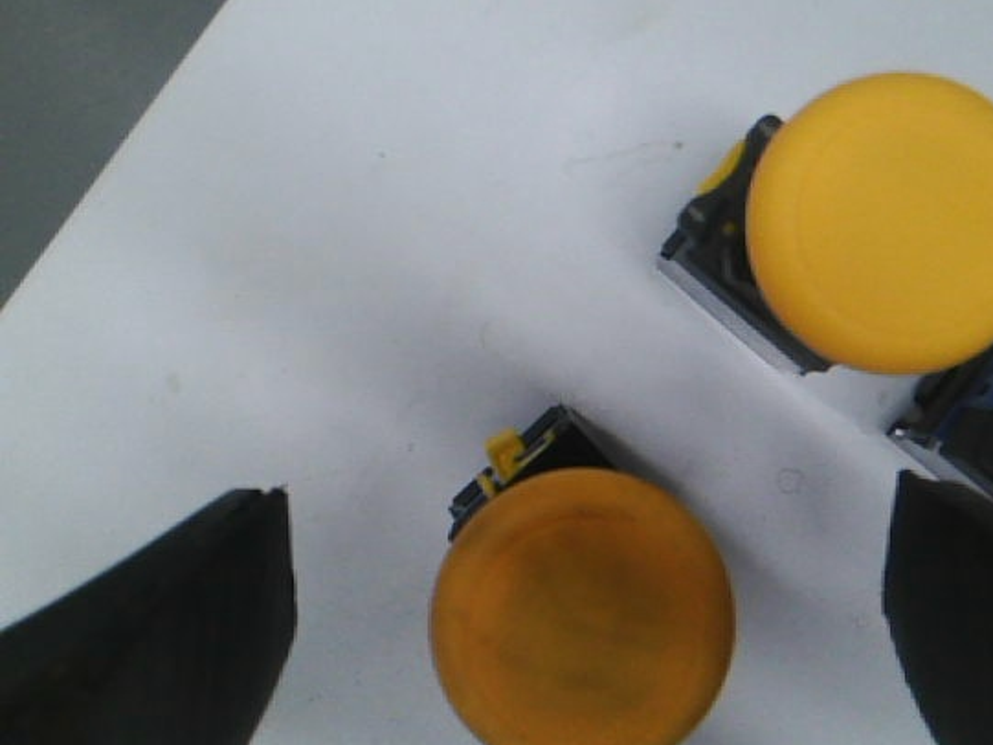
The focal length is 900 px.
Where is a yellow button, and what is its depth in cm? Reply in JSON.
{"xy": [900, 211], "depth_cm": 11.4}
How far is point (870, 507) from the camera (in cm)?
19.1
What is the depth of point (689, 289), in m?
0.181
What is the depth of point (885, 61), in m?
0.190
